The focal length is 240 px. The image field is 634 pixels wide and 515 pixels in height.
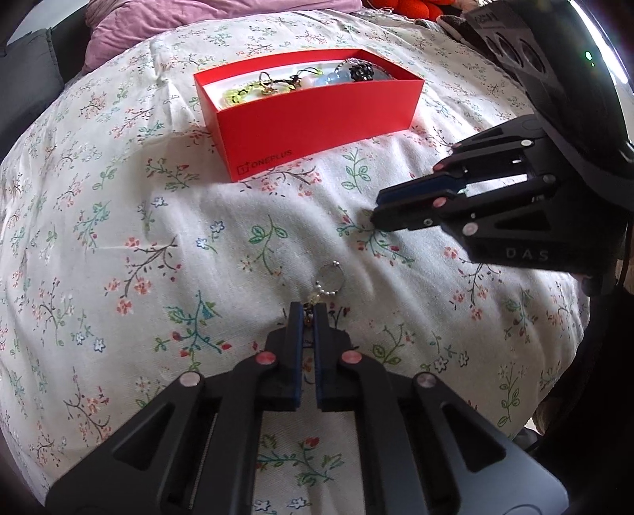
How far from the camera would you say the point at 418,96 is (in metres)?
0.17

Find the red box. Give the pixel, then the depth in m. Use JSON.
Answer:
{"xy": [312, 115], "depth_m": 0.143}

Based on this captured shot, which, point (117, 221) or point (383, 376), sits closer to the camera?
point (383, 376)

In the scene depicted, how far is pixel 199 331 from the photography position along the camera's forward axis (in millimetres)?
112

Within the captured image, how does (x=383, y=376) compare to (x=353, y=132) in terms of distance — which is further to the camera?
(x=353, y=132)

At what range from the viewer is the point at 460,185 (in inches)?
4.64

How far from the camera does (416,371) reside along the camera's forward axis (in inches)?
4.12

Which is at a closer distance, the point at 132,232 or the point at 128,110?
the point at 132,232

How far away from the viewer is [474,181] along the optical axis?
0.12m

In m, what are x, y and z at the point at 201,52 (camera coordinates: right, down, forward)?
(-0.159, -0.297, 0.250)

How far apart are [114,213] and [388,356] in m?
0.20

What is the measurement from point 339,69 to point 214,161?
143mm

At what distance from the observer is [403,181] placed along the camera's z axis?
0.565ft

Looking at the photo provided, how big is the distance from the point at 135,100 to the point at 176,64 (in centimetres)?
8.3

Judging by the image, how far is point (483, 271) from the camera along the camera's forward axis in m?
0.14

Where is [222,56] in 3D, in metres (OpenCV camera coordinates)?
(-0.121, -0.280, 0.255)

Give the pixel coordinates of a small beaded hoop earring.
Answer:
[331, 276]

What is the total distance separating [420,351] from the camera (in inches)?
4.33

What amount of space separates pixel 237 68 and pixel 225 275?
17.3cm
